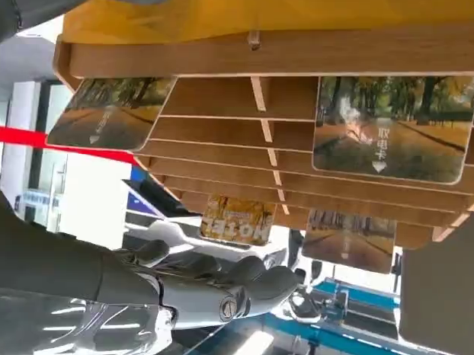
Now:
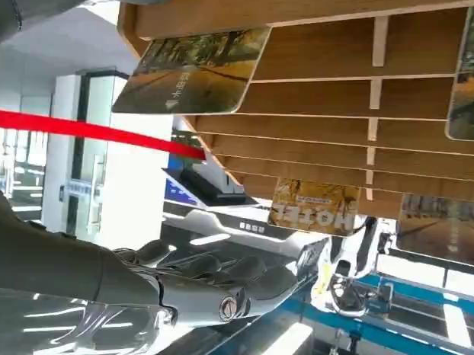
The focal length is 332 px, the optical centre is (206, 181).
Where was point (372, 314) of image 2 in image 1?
[329, 320]
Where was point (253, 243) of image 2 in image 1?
[216, 253]
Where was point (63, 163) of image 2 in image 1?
[19, 173]
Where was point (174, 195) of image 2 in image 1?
[136, 205]
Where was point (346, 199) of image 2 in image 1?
[264, 213]
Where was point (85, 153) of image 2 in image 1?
[43, 163]
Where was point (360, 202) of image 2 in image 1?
[276, 216]
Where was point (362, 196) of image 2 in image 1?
[278, 211]
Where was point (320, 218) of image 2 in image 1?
[242, 230]
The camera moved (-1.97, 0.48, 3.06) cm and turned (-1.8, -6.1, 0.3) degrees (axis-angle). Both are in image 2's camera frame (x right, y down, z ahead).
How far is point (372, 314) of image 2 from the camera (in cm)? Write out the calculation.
Match in image 1: (329, 320)
Lens distortion: small
With the camera's turn undone = (329, 320) rotated by (1.8, 6.1, -0.3) degrees = (370, 313)
Parallax in x = 370 - 372 = -2 px, too small to triangulate
Depth by eye ≈ 418.5 cm
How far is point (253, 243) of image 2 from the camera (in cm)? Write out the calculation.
Match in image 1: (216, 253)
Lens distortion: small
With the camera's turn undone = (216, 253) rotated by (1.8, 6.1, -0.3) degrees = (252, 243)
Parallax in x = 252 - 253 = -1 px, too small to triangulate
Depth by eye ≈ 832.8 cm
